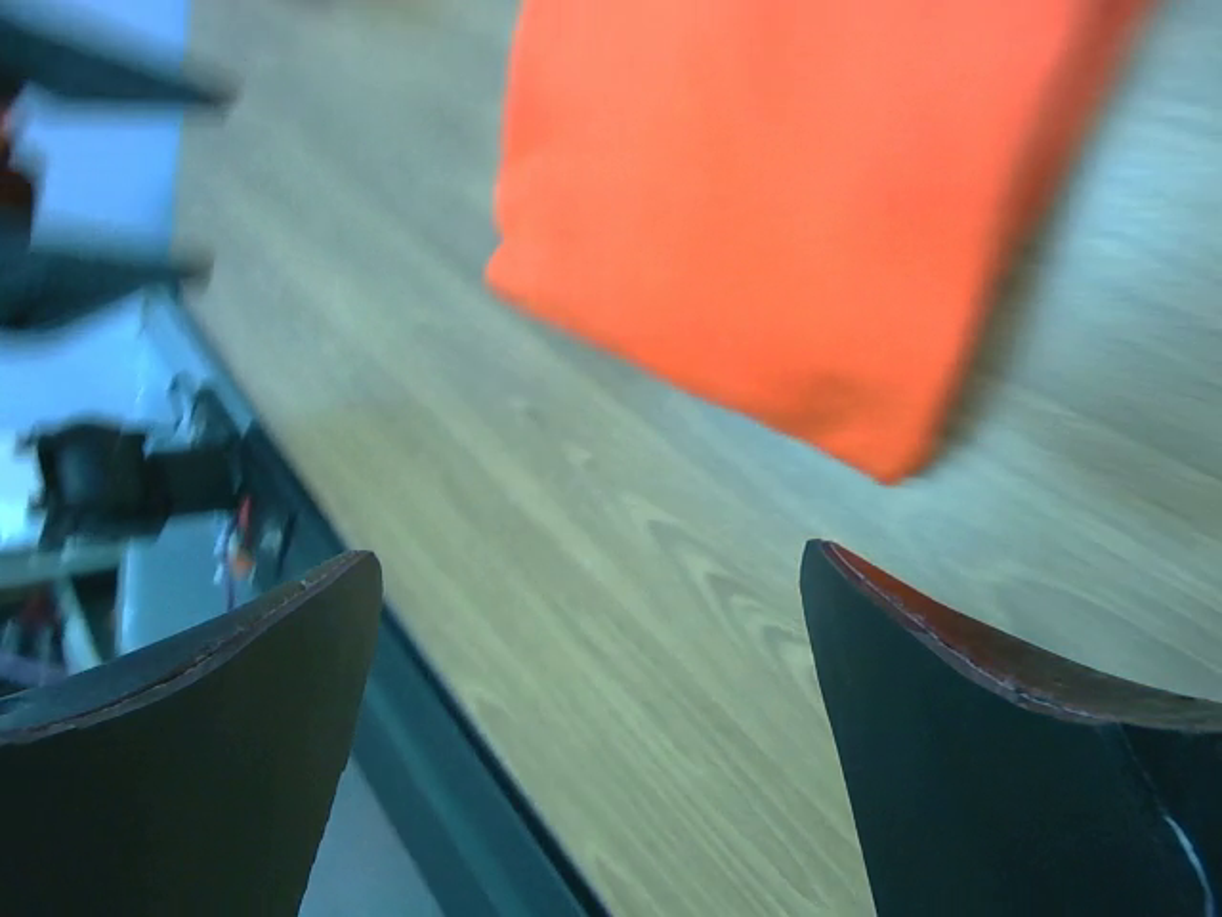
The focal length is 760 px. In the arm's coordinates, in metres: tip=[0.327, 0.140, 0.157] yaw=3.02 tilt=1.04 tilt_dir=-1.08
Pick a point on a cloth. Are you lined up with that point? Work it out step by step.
Cloth: pixel (770, 199)
Where the gripper would land if lowered straight down: (884, 496)
Gap right in the image: about -0.033 m
Gap up in the image: about 0.096 m
Image right, in the arm's axes = (cos(yaw), sin(yaw)) = (cos(3.02), sin(3.02)) = (-0.993, 0.121)
Image up, in the arm's axes = (-sin(yaw), cos(yaw)) = (-0.121, -0.993)
Move = gap right * image right + gap up * image up = -0.033 * (-0.993, 0.121) + 0.096 * (-0.121, -0.993) = (0.021, -0.099) m
New position = tip + move = (0.327, 0.140) + (0.021, -0.099) = (0.348, 0.041) m
Distance to move = sqrt(0.021^2 + (-0.099)^2) = 0.101 m
Lined up (within 0.02 m)? 0.101 >= 0.02, so no
